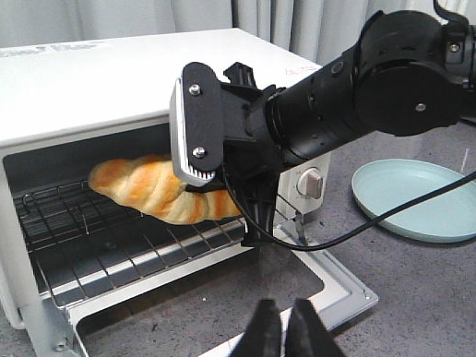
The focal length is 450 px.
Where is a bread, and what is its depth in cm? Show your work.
Pixel: (143, 184)
Edges: (100, 164), (235, 215)
Apparent span = √((235 - 100)² + (215 - 164)²) = 144 px
Physical span ≈ 13.2 cm
Depth = focal length · physical span / apparent span = 450 · 13.2 / 144 = 41.2 cm
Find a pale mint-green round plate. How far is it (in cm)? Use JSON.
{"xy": [457, 216], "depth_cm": 64.2}
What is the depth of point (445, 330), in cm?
46.9
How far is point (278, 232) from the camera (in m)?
0.519
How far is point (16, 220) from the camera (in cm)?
34.5
